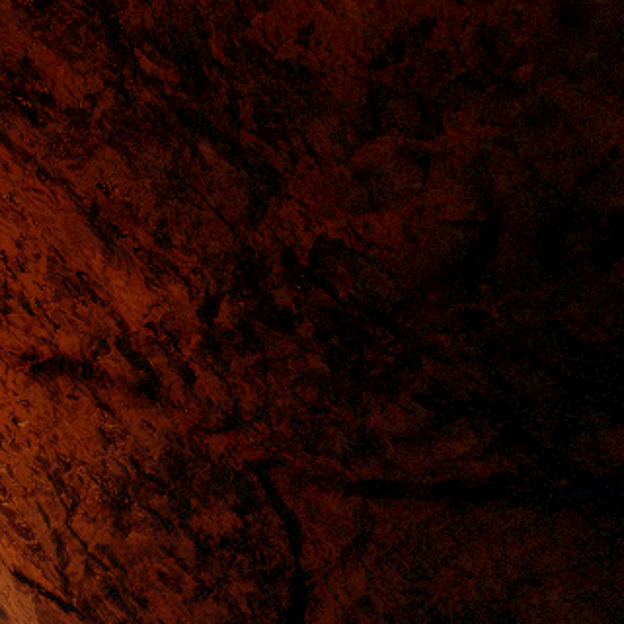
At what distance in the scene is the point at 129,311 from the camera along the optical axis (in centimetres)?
163

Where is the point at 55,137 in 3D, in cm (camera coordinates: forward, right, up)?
(139, -57, 39)

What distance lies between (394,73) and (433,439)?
92 centimetres

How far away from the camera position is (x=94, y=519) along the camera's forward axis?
2198 millimetres

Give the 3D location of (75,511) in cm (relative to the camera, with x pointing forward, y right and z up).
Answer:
(222, -88, -74)

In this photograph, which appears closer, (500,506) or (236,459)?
(500,506)

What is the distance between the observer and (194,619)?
2.22 m

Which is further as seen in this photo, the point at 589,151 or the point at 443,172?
the point at 443,172

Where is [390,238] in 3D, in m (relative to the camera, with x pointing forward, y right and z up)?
(1.22, 0.15, 0.14)

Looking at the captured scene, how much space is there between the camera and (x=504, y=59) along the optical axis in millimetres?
952

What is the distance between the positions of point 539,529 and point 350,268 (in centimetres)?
94

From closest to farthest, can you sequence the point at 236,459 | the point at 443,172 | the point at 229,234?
1. the point at 443,172
2. the point at 229,234
3. the point at 236,459

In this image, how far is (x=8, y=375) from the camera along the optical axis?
2011 millimetres

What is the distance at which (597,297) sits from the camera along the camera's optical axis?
3.67 feet

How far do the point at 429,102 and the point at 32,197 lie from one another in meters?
0.99

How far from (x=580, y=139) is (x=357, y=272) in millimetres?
492

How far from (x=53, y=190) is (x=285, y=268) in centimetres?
59

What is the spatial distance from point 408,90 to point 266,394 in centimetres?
89

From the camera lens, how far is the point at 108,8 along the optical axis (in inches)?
47.6

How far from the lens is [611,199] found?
1.00 meters

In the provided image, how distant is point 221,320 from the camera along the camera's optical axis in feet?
4.93

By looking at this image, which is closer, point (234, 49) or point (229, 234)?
point (234, 49)

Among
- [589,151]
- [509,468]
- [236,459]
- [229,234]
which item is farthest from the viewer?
[236,459]
